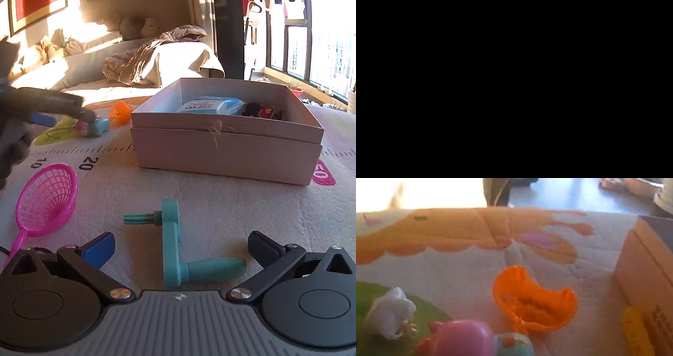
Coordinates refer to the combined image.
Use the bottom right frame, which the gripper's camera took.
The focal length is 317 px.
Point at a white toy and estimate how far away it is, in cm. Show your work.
Position in the image: (390, 317)
Edges: (377, 334), (404, 293)
Span in the image = √((404 - 377)² + (334 - 293)²) = 49 px
Physical span ≈ 3.3 cm
Distance from the camera = focal length · physical span / span in the image = 317 · 3.3 / 49 = 21.3 cm
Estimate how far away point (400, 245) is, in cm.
29.3
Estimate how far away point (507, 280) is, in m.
0.223
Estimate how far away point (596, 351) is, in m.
0.211
